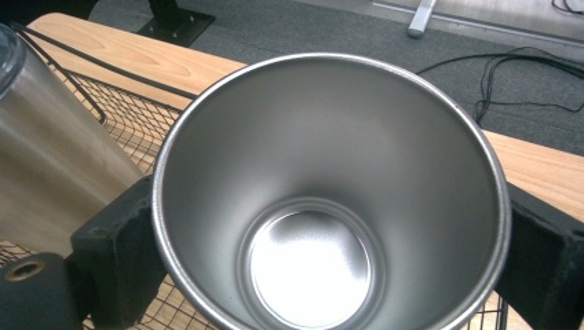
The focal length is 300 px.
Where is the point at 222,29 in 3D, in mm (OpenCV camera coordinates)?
(-338, -676, 1475)

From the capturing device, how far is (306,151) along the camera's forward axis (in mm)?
103

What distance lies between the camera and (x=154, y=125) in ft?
1.037

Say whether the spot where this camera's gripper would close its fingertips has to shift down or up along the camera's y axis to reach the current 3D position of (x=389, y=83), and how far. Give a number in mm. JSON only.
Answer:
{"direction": "up", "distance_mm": 32}

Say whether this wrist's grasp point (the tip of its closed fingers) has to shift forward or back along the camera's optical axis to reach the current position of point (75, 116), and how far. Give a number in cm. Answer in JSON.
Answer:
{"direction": "forward", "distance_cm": 4.9}

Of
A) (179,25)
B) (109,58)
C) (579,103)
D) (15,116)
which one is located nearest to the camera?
(15,116)

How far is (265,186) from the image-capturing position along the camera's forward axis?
0.107 meters

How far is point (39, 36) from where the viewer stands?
344mm

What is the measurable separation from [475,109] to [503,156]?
1024mm

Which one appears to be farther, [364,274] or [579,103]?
[579,103]

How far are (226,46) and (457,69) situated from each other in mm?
1034

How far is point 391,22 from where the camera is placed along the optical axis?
1.435m

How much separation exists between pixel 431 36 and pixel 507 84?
39.1cm

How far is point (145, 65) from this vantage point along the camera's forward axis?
375 millimetres

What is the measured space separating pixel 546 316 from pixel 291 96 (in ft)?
0.268

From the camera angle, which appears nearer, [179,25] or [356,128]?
[356,128]

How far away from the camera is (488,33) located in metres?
1.362

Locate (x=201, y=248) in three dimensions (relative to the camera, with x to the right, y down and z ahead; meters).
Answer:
(-0.025, 0.023, 0.083)

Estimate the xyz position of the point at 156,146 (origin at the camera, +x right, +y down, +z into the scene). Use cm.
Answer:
(-13.8, -2.0, 30.6)

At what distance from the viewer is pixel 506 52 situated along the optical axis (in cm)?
129.1

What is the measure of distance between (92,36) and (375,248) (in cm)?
48.0

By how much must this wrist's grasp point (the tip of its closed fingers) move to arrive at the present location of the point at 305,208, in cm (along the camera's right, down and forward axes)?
(-0.3, 0.9, 0.8)

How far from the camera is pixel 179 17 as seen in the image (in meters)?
1.427

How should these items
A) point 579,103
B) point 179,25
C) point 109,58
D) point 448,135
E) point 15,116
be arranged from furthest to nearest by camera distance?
1. point 179,25
2. point 579,103
3. point 109,58
4. point 15,116
5. point 448,135

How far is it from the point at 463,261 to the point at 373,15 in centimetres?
163.2

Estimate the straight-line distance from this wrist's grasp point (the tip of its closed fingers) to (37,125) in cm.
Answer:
13.4

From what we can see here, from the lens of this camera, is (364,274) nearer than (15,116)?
Yes
